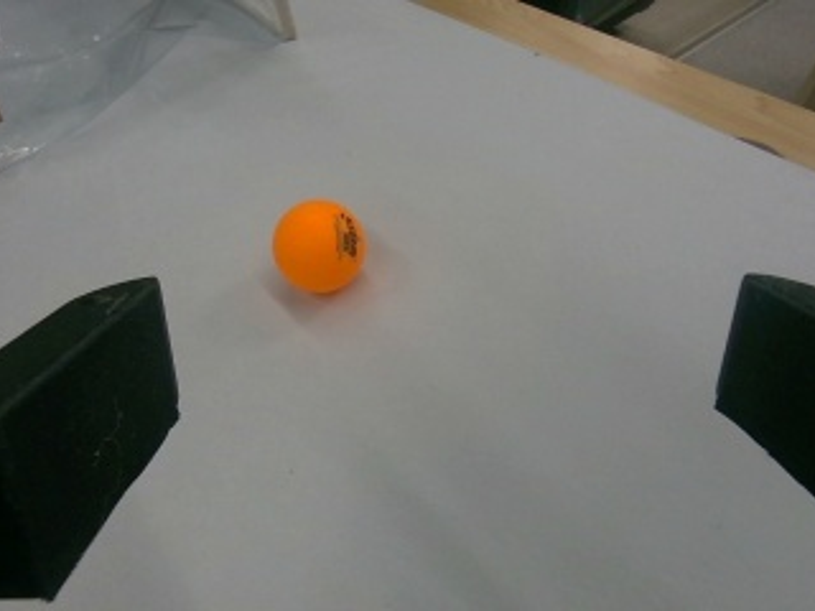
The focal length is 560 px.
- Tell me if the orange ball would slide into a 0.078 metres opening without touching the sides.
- yes
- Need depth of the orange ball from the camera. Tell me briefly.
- Looking through the camera, the orange ball is about 0.23 metres away.
